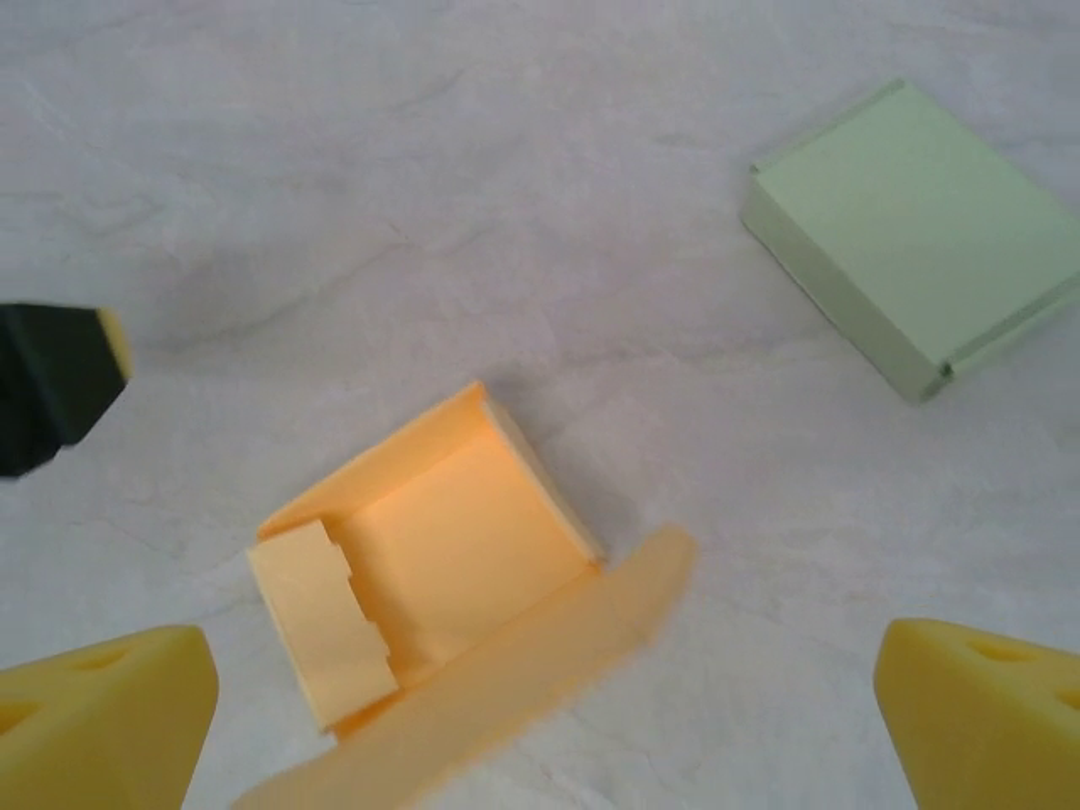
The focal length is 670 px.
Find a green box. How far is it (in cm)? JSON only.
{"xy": [920, 240], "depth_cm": 32.9}
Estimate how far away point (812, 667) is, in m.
0.311
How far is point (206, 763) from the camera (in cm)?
34.6
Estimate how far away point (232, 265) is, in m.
0.458
